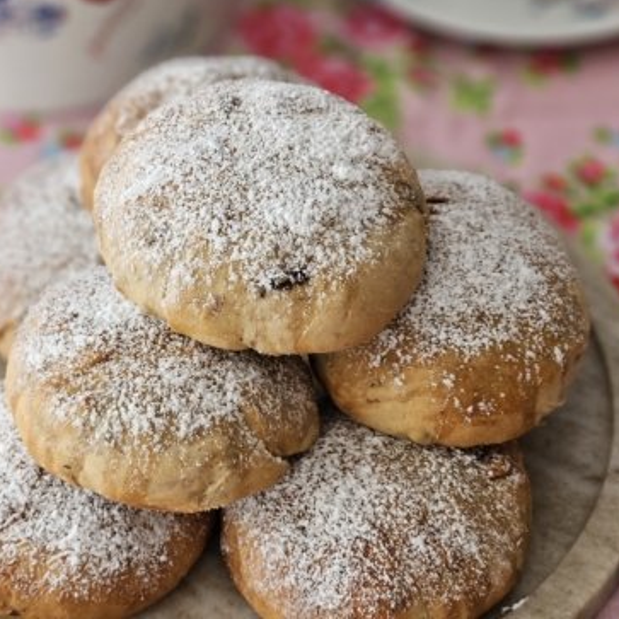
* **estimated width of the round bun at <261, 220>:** 3.1 in.
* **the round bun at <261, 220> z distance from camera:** 16.8 in.
